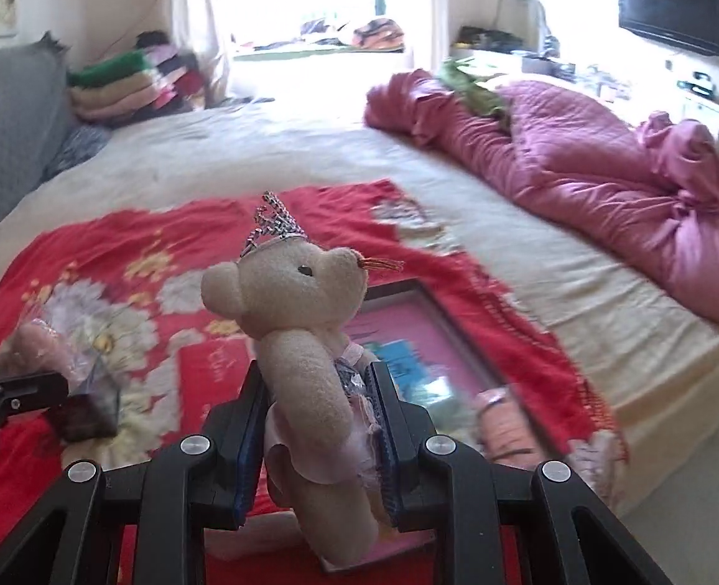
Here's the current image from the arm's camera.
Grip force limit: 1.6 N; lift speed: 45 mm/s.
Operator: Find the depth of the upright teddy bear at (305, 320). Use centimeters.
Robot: 11.3
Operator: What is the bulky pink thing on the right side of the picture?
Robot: a bunched-up quilt
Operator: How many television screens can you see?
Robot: There is one television screen.
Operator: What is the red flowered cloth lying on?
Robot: a bed
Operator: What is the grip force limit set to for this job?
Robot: 1.6 N
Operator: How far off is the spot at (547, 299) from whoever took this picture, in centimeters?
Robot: 51.8
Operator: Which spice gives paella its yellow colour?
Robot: saffron
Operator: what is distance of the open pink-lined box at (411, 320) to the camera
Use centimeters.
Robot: 48.1
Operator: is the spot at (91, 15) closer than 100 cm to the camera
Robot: Nope.
